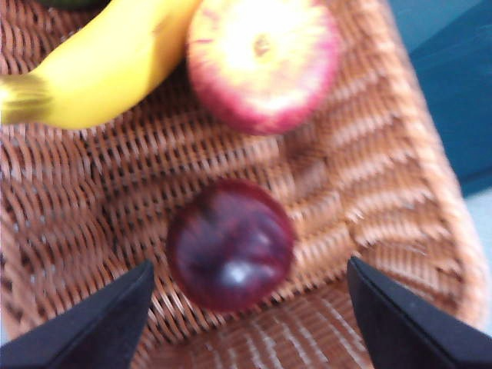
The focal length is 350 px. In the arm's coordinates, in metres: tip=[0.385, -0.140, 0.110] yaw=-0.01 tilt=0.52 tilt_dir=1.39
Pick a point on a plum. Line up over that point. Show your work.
Plum: pixel (231, 244)
Going straight down, the gripper lands at: (251, 265)
Error right in the picture ≈ -0.008 m
Error up in the picture ≈ 0.008 m
Picture right, in the arm's axes = (cos(yaw), sin(yaw)) = (cos(-0.01), sin(-0.01)) = (1.000, -0.010)
Picture up, in the arm's axes = (-sin(yaw), cos(yaw)) = (0.010, 1.000)
Move = error right × picture right + error up × picture up = -0.008 × (1.000, -0.010) + 0.008 × (0.010, 1.000) = (-0.008, 0.008) m
New position = tip + move = (0.385, -0.140) + (-0.008, 0.008) = (0.377, -0.132) m
Length of the move = √((-0.008)² + 0.008²) = 0.011 m
Lined up before the move (within 0.02 m)? 0.011 < 0.02, so yes
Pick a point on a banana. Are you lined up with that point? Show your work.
Banana: pixel (101, 69)
Going straight down, the gripper lands at: (251, 265)
Error right in the picture ≈ -0.062 m
Error up in the picture ≈ 0.080 m
Picture right, in the arm's axes = (cos(yaw), sin(yaw)) = (cos(-0.01), sin(-0.01)) = (1.000, -0.010)
Picture up, in the arm's axes = (-sin(yaw), cos(yaw)) = (0.010, 1.000)
Move = error right × picture right + error up × picture up = -0.062 × (1.000, -0.010) + 0.080 × (0.010, 1.000) = (-0.061, 0.081) m
New position = tip + move = (0.385, -0.140) + (-0.061, 0.081) = (0.324, -0.059) m
Length of the move = √((-0.061)² + 0.081²) = 0.101 m
Lined up (within 0.02 m)? 0.101 ≥ 0.02, so no
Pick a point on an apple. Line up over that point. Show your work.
Apple: pixel (263, 62)
Going straight down, the gripper lands at: (251, 265)
Error right in the picture ≈ 0.005 m
Error up in the picture ≈ 0.082 m
Picture right, in the arm's axes = (cos(yaw), sin(yaw)) = (cos(-0.01), sin(-0.01)) = (1.000, -0.010)
Picture up, in the arm's axes = (-sin(yaw), cos(yaw)) = (0.010, 1.000)
Move = error right × picture right + error up × picture up = 0.005 × (1.000, -0.010) + 0.082 × (0.010, 1.000) = (0.006, 0.082) m
New position = tip + move = (0.385, -0.140) + (0.006, 0.082) = (0.391, -0.058) m
Length of the move = √(0.006² + 0.082²) = 0.082 m
Lined up before the move (within 0.02 m)? 0.082 ≥ 0.02, so no
